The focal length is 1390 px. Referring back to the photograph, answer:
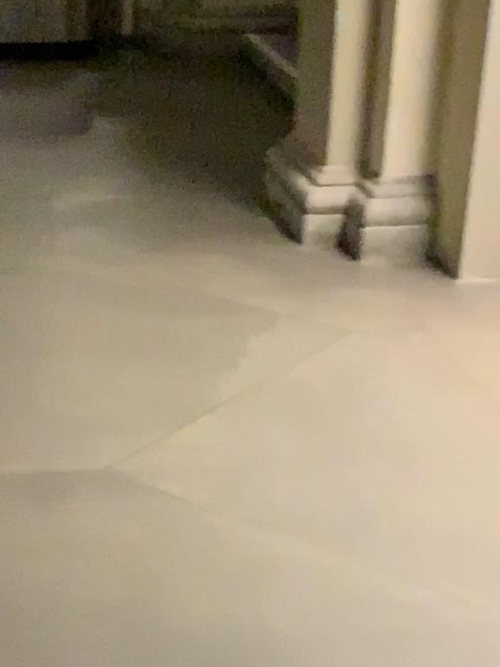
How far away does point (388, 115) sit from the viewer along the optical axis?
15.7ft

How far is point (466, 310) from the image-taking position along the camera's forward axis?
436 centimetres

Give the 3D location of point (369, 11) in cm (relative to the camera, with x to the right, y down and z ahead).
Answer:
(39, -106, 481)

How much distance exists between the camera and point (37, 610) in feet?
8.52

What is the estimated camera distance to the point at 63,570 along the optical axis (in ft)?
9.00

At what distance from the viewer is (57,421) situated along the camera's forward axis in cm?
344

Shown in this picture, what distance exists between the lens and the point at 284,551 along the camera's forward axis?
2.85m

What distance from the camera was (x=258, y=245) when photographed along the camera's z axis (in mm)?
4903

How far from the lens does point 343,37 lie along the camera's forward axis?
16.0 feet

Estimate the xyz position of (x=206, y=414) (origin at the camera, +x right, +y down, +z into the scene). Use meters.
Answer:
(-0.11, 0.21, 3.51)

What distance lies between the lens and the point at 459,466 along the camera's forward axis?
328 cm
